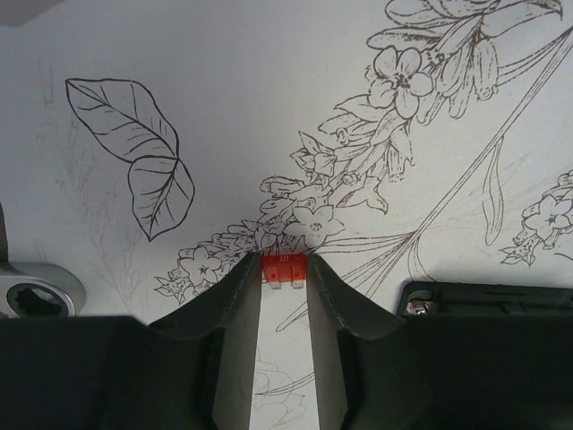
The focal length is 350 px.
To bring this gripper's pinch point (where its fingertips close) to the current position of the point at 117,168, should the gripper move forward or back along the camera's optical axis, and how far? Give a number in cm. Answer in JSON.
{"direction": "back", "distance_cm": 1.8}

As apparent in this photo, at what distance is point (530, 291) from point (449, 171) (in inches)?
2.92

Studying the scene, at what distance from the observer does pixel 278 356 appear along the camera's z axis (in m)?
0.187

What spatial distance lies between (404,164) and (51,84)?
0.126m

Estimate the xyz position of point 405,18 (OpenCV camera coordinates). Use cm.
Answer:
(3.6, -6.0, 10.5)

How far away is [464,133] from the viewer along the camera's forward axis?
0.401 feet

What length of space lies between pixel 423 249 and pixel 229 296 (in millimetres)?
92

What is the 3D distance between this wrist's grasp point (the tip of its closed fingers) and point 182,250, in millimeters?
39

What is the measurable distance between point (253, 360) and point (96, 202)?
0.288ft

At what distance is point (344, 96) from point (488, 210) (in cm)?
7.5

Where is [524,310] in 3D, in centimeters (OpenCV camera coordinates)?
(10.1, 4.0, 14.8)

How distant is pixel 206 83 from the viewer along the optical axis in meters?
0.116

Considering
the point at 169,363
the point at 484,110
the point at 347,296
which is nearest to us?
the point at 169,363

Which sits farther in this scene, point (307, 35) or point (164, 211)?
point (164, 211)

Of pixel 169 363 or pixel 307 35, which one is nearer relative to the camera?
pixel 169 363

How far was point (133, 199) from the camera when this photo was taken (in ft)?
0.455

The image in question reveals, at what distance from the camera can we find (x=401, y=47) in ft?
0.357

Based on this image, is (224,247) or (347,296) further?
(224,247)

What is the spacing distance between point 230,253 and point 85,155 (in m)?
0.068

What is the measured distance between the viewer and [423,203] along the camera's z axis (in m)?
0.137

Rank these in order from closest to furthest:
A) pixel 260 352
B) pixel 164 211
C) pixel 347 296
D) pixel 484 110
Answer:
pixel 347 296, pixel 484 110, pixel 164 211, pixel 260 352

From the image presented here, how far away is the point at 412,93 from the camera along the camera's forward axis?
0.380ft

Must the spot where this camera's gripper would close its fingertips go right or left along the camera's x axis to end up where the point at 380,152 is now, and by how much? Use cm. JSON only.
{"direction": "right", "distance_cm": 4.0}

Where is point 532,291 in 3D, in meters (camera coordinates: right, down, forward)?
(0.110, 0.034, 0.155)

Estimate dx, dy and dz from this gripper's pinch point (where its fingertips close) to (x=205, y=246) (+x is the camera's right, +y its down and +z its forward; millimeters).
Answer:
(-29, -5, 0)

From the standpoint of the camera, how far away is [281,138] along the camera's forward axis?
12.5 cm

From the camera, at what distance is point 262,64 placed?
112mm
